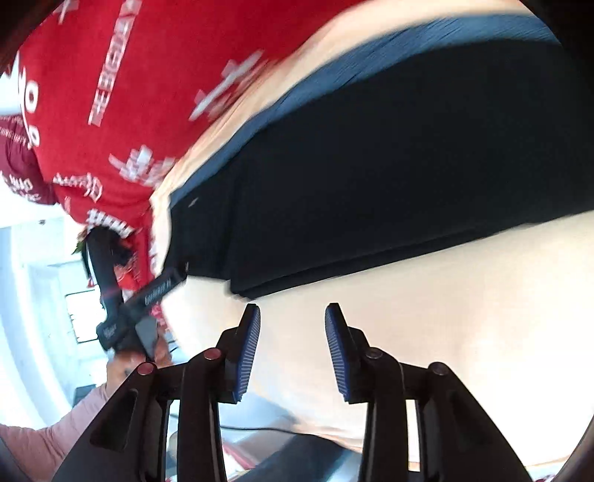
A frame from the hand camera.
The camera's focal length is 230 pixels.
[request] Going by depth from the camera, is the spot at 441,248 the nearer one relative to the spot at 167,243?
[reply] Yes
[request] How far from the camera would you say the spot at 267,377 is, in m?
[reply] ~0.296 meters
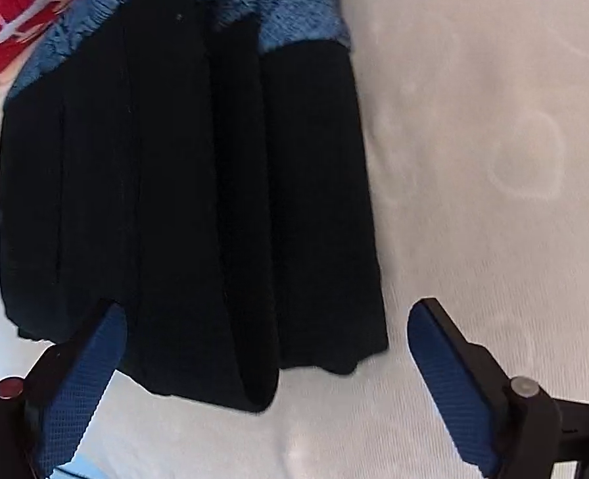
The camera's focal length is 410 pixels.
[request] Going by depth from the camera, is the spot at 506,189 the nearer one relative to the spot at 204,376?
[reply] Yes
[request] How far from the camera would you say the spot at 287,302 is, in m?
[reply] ~0.146 meters
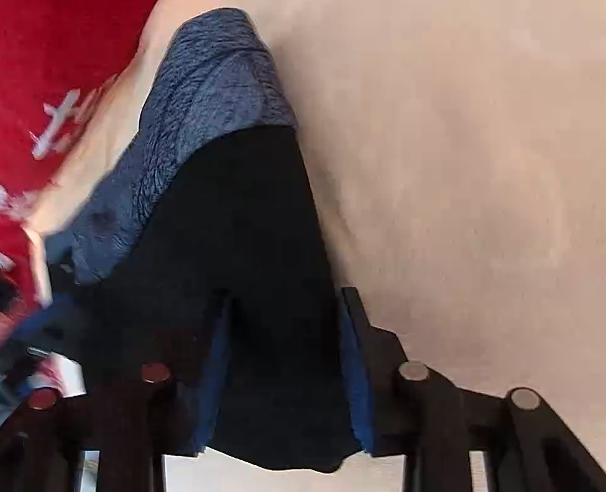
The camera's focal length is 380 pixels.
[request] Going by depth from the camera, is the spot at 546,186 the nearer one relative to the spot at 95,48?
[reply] Yes
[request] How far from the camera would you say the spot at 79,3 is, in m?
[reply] ~0.180 meters
